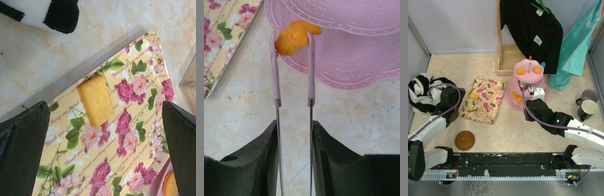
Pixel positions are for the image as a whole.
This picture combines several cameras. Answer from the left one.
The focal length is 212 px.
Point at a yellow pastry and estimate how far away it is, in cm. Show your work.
Position in the image: (95, 101)
Opposite edges: (89, 78), (103, 122)
Size in pixels = sqrt((103 - 89)^2 + (122 - 78)^2) = 46 px
Physical size ≈ 5.6 cm
Distance = focal length * physical size / size in pixels = 212 * 5.6 / 46 = 25.8 cm
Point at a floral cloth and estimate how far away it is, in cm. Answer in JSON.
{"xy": [129, 157], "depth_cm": 30.4}
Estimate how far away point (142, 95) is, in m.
0.319
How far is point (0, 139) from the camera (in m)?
0.083
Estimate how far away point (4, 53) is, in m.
0.187
